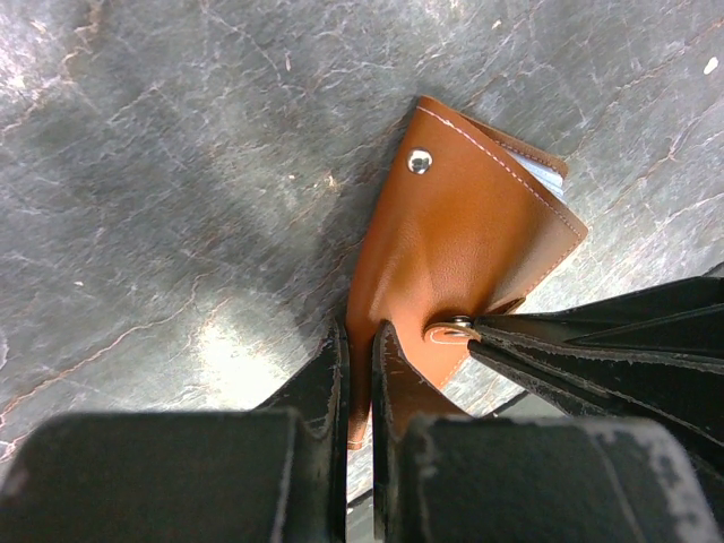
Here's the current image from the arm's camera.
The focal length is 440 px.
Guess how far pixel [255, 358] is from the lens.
146 mm
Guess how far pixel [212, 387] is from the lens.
145 mm
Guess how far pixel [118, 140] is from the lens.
94 mm
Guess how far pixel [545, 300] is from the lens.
210 mm
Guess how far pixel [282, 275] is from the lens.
133 mm
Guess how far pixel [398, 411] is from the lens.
75 mm
